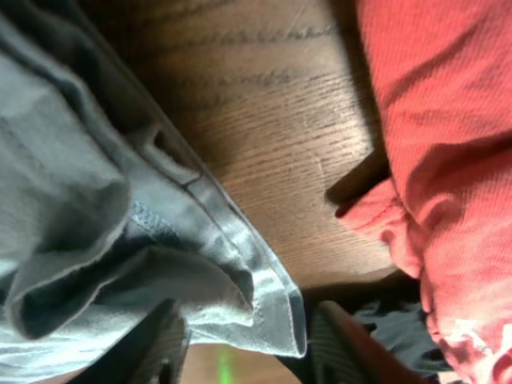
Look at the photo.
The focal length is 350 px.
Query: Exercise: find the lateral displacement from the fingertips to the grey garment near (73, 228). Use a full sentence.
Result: The left-right offset of the grey garment near (73, 228) with respect to the end effector is 0.043 m to the left.
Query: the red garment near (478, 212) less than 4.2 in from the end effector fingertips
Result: Yes.
